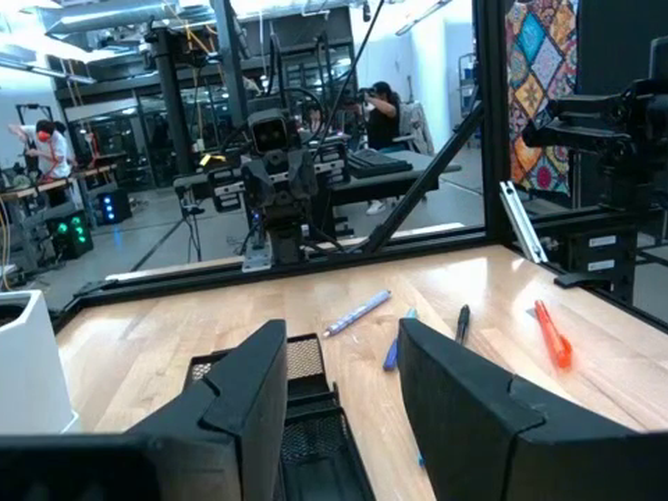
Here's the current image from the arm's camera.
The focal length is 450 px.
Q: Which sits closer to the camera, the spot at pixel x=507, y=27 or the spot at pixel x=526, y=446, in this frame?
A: The spot at pixel x=526, y=446
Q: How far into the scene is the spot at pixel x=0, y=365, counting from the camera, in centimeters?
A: 30.8 cm
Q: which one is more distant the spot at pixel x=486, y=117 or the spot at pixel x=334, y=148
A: The spot at pixel x=486, y=117
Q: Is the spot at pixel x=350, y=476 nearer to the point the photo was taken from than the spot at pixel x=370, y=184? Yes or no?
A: Yes
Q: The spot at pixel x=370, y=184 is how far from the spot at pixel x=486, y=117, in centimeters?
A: 50.4 cm
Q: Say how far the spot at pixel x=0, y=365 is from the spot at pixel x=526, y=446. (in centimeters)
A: 37.3 cm
